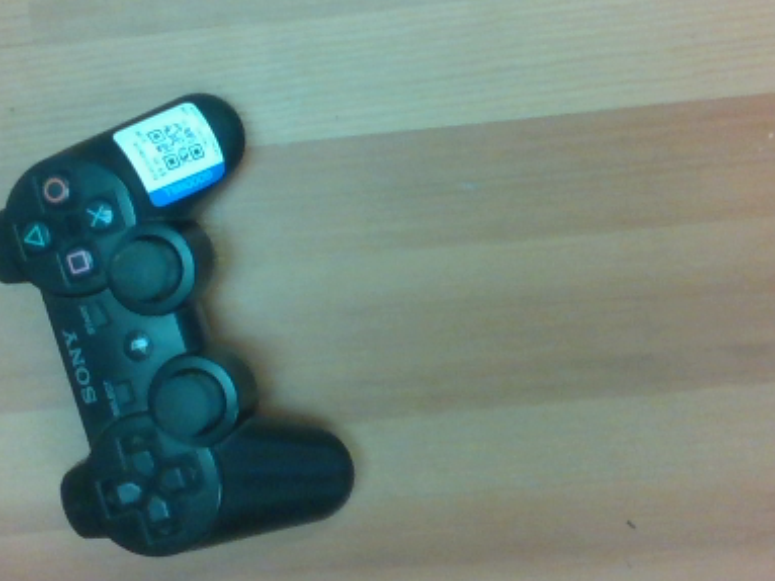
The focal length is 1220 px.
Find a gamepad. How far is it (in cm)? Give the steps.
Location: (181, 472)
Edge pixels: (94, 139), (225, 539)
Size in pixels = √((225 − 94)² + (539 − 139)²) = 421 px
Physical size ≈ 13.6 cm
Distance = focal length × physical size / size in pixels = 1220 × 13.6 / 421 = 39.4 cm
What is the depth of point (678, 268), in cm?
42.7
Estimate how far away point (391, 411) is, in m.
0.430
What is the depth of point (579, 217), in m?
0.428
